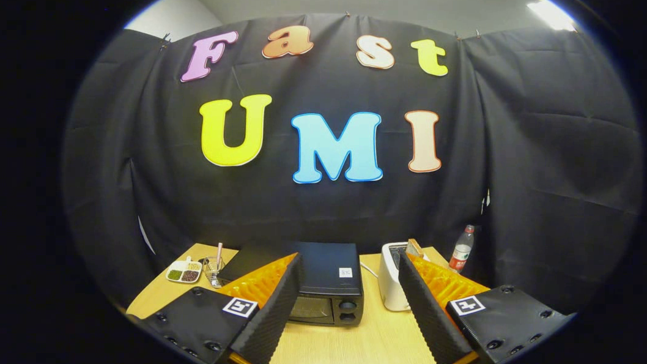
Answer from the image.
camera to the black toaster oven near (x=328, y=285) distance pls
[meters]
0.340
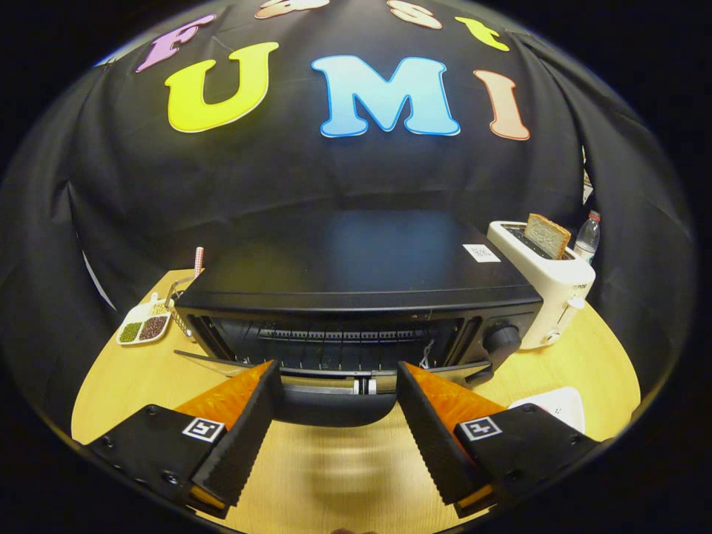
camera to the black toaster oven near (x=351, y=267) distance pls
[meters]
0.205
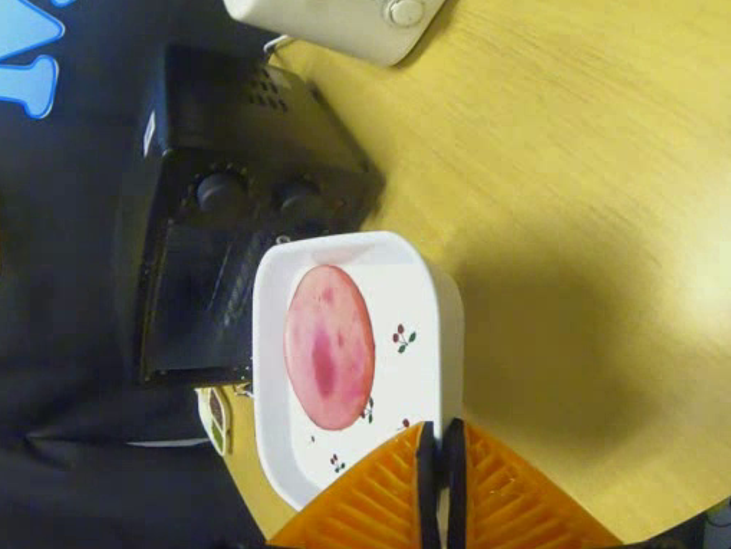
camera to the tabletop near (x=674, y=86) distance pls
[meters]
0.194
